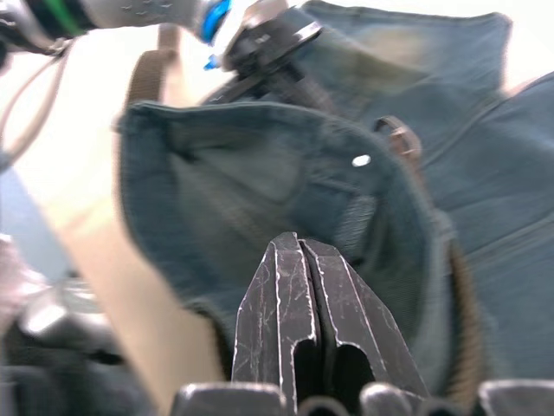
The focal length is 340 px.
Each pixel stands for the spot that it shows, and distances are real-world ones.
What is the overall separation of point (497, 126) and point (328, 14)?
269 mm

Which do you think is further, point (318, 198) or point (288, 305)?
point (318, 198)

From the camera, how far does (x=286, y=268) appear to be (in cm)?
7.1

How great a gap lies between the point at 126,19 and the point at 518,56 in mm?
361

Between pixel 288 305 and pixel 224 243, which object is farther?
pixel 224 243

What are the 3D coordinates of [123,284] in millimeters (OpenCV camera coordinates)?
(-115, 58, 253)

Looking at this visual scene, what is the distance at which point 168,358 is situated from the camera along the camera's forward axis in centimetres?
20.7

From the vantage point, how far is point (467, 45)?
34.7 centimetres

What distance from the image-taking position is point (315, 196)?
0.215 metres

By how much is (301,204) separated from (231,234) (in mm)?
50

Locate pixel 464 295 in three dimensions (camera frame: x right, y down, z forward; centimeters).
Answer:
(9.5, 4.5, 17.2)

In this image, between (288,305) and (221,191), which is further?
(221,191)

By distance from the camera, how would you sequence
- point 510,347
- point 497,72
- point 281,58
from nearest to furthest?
point 510,347
point 281,58
point 497,72

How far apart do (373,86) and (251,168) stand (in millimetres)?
173

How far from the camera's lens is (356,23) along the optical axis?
1.347 feet

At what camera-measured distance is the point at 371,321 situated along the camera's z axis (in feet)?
0.206

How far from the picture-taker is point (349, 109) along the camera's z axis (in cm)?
31.1

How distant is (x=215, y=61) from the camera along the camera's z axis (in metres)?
0.259

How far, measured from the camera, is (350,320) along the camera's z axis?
6.2 cm

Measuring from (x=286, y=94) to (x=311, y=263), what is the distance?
208 millimetres

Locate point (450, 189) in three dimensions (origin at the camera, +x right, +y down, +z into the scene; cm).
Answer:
(12.3, -1.2, 24.0)

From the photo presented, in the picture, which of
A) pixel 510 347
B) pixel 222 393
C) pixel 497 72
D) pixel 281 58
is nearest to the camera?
pixel 222 393

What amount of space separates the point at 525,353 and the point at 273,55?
242mm
